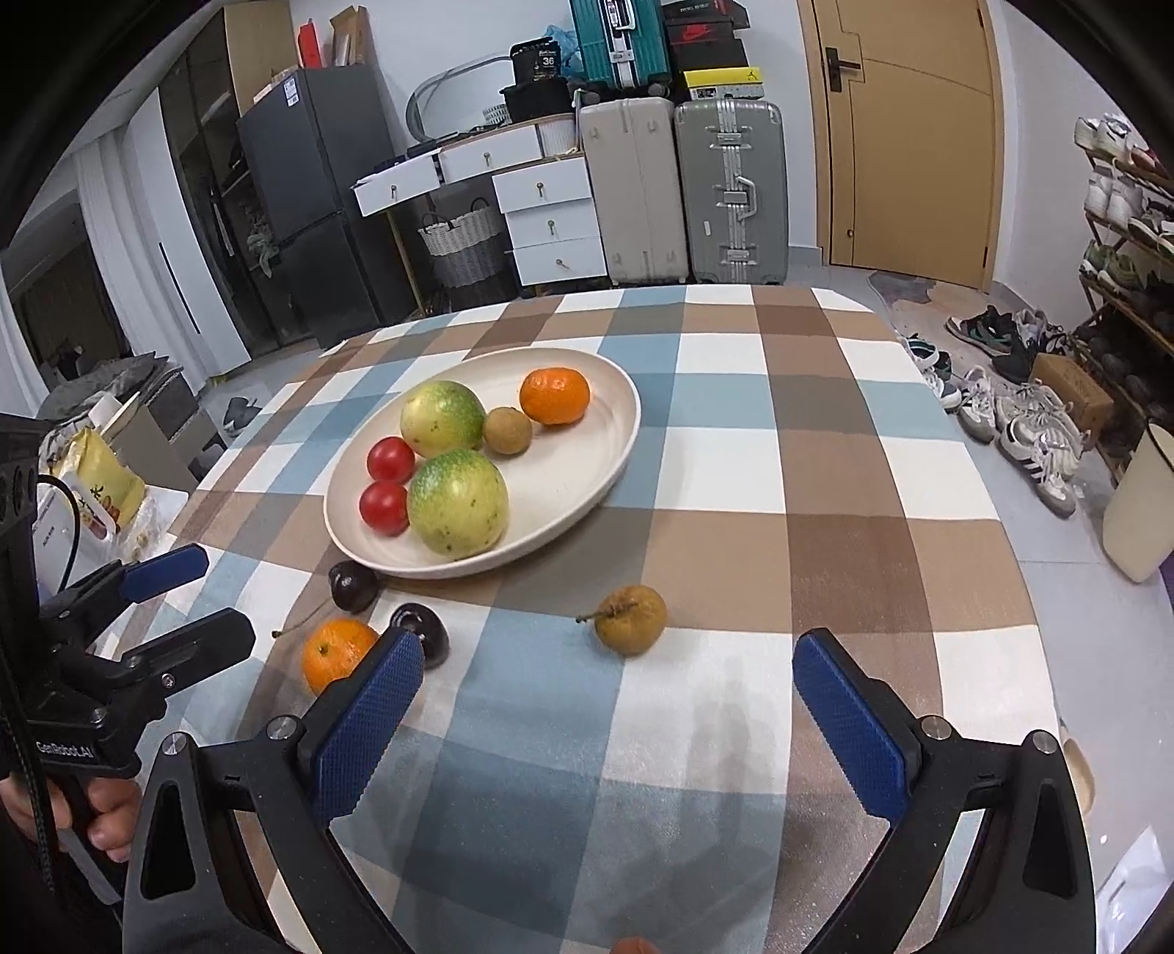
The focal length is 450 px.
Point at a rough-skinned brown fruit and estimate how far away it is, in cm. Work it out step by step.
Pixel: (632, 618)
Opposite edges: (603, 644), (655, 591)
Size in the image = √((655 − 603)² + (644 − 591)²) = 74 px
Physical size ≈ 2.7 cm
Distance from the camera = focal length × physical size ÷ size in the image = 450 × 2.7 ÷ 74 = 16.4 cm
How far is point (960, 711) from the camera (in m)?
0.12
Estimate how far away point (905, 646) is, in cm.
14.9
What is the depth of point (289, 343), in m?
2.04
